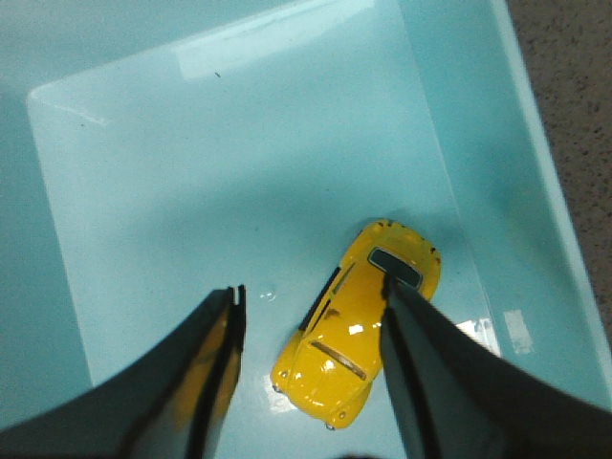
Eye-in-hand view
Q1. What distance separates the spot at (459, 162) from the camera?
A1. 23.5 centimetres

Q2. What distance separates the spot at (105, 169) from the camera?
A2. 27.1 centimetres

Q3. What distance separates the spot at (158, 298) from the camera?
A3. 26.4 centimetres

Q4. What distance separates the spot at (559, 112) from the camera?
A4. 24.7 centimetres

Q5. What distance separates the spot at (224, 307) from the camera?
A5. 10.6 centimetres

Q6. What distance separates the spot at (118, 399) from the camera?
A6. 6.9 centimetres

